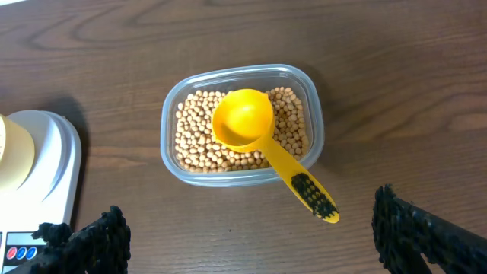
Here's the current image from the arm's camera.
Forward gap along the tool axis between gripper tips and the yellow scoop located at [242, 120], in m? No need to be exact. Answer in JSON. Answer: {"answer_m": 0.18}
